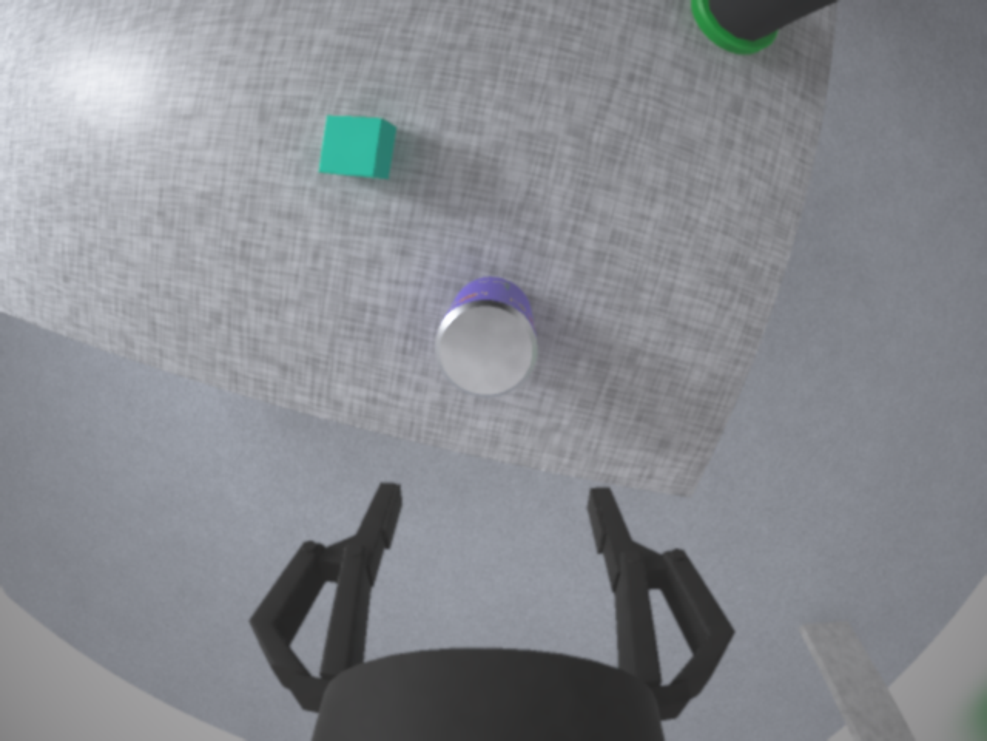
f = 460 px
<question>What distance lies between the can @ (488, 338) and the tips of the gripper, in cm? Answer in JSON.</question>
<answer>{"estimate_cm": 16.8}</answer>
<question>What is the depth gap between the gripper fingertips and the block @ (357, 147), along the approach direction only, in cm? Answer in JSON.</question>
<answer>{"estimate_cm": 23.5}</answer>
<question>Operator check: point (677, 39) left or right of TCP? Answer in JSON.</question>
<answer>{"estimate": "right"}</answer>
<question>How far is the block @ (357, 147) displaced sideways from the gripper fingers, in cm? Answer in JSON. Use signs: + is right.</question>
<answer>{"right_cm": -11.5}</answer>
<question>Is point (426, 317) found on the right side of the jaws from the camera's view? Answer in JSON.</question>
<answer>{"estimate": false}</answer>
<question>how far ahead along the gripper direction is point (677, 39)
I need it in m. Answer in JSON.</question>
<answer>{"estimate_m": 0.284}</answer>
